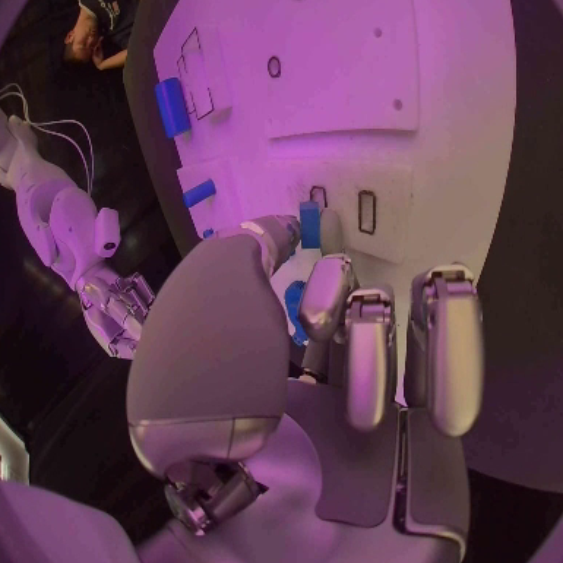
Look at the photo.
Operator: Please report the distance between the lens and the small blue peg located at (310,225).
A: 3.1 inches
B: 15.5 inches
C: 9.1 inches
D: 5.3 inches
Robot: D
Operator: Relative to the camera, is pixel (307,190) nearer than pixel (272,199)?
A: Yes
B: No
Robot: A
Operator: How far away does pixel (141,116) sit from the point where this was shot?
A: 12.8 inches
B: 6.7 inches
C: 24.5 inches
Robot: A
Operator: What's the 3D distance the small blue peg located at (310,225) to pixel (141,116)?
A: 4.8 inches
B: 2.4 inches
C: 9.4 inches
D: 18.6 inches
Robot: D
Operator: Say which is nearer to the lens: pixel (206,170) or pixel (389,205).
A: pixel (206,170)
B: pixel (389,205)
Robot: B
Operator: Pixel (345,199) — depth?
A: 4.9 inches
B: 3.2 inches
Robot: A
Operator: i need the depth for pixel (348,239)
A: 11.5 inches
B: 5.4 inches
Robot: B
